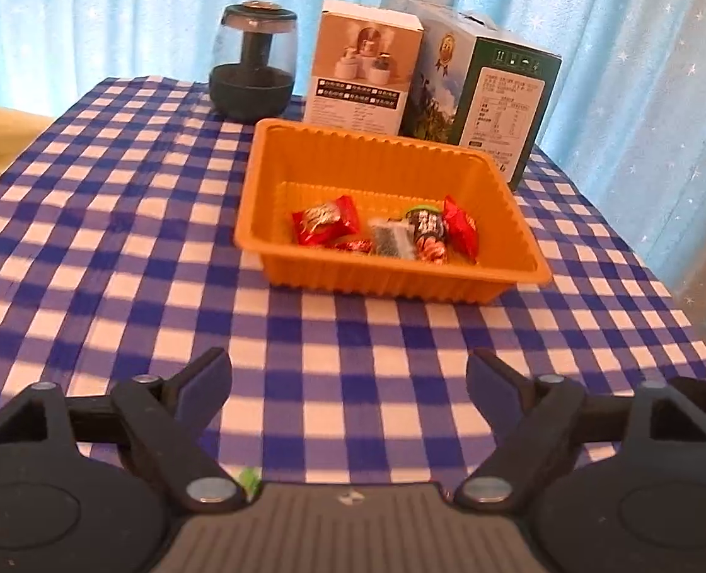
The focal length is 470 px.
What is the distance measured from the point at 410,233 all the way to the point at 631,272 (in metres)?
0.318

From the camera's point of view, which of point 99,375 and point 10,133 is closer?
point 99,375

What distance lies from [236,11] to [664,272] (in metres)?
1.184

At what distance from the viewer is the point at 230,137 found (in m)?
0.592

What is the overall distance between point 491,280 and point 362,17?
376mm

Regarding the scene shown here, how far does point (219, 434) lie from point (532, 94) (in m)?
0.517

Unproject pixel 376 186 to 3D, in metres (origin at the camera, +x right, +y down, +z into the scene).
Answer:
(0.027, -0.116, 0.534)

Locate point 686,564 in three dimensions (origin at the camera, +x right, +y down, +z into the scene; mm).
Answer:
(41, 36, 40)

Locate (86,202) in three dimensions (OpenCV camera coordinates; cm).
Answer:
(-27.8, -8.2, 42.7)

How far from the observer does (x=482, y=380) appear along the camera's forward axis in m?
0.125

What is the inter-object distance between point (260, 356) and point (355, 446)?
9.9 cm

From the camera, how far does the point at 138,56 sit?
2.915 ft

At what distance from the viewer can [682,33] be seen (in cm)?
65.9

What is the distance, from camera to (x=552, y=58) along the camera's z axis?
49.5cm

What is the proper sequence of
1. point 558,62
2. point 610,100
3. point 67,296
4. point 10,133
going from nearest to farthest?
point 67,296, point 558,62, point 610,100, point 10,133

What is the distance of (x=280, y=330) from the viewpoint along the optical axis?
1.225 feet

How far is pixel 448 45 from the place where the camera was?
0.537 m

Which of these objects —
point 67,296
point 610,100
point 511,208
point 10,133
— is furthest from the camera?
point 10,133

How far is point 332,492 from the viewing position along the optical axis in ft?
0.206

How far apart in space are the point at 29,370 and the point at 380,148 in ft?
1.357

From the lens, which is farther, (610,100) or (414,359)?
(610,100)

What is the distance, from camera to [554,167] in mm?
740

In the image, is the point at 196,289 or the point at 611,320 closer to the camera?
the point at 196,289
